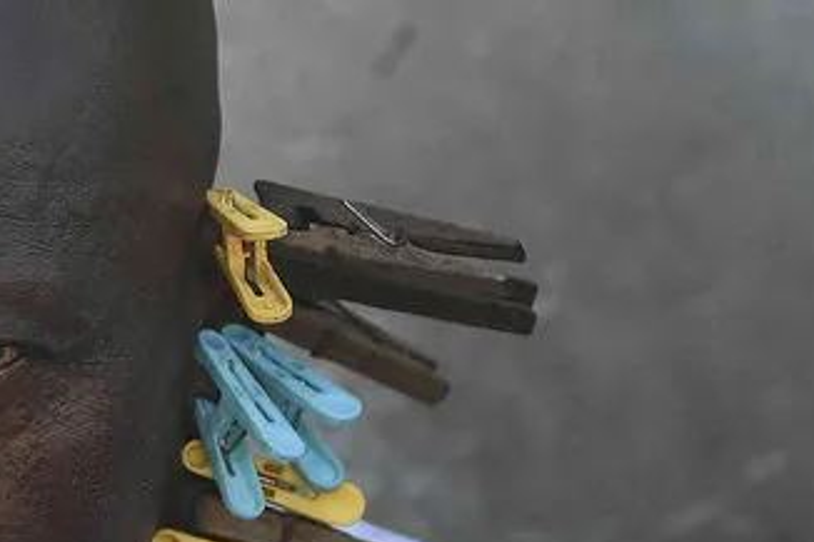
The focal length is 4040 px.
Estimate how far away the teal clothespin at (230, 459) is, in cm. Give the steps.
Endpoints: (213, 400), (250, 519)
Physical size ≈ 3.1 cm
Size in the image = √((250 − 213)² + (519 − 400)²) = 125 px
Distance = focal length × physical size / size in the image = 4040 × 3.1 / 125 = 100.2 cm
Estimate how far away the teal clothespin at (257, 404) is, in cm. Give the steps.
Endpoints: (198, 335), (292, 460)
Physical size ≈ 3.9 cm
Size in the image = √((292 − 198)² + (460 − 335)²) = 156 px
Distance = focal length × physical size / size in the image = 4040 × 3.9 / 156 = 101.0 cm
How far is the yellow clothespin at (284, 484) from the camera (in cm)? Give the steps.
Endpoints: (179, 460), (365, 511)
Physical size ≈ 4.9 cm
Size in the image = √((365 − 179)² + (511 − 460)²) = 193 px
Distance = focal length × physical size / size in the image = 4040 × 4.9 / 193 = 102.6 cm
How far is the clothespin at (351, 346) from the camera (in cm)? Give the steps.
Endpoints: (293, 310), (446, 396)
Physical size ≈ 4.7 cm
Size in the image = √((446 − 293)² + (396 − 310)²) = 176 px
Distance = focal length × physical size / size in the image = 4040 × 4.7 / 176 = 107.9 cm
